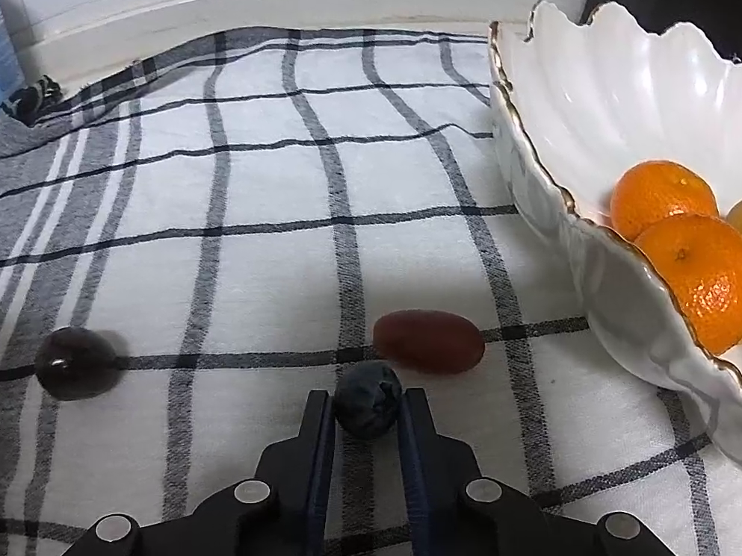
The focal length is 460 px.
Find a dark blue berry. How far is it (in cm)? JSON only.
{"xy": [369, 398], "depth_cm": 11.9}
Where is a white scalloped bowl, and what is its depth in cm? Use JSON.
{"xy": [619, 120], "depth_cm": 21.6}
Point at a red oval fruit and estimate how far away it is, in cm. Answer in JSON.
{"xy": [429, 340], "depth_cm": 13.5}
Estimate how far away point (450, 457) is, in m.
0.089
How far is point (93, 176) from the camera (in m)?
0.219
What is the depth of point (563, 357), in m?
0.145
